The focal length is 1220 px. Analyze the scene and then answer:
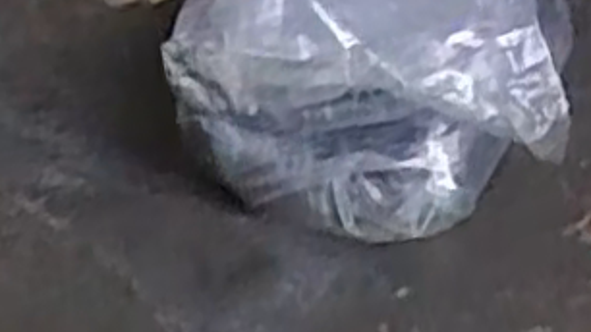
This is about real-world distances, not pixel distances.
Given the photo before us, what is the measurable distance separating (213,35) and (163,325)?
1.014 ft

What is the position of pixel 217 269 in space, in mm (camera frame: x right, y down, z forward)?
(-85, 113, 1355)

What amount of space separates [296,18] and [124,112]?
57.7cm

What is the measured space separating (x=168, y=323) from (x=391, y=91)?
33.5 centimetres

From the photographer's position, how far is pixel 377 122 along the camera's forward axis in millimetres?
1325

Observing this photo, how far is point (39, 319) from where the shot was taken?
1.32m

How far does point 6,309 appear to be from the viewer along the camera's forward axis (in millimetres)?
1337

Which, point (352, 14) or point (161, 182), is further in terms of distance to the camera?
point (161, 182)

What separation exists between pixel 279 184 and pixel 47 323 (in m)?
0.29

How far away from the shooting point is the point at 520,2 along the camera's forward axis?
1.38 m

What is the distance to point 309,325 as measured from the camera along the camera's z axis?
126.7 cm

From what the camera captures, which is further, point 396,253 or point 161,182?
point 161,182

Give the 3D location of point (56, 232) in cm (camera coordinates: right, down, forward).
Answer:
(-27.3, 7.6, 143.3)

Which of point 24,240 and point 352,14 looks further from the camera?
point 24,240

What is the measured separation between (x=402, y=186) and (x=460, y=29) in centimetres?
18.2

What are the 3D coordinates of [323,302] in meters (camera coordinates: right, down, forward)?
(0.030, 0.142, 1.291)

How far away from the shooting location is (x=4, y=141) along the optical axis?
5.315 ft

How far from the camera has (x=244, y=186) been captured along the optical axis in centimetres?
139.6

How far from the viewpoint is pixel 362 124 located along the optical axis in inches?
52.24

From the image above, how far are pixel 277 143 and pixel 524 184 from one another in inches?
11.30

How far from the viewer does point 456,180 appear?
4.381 ft
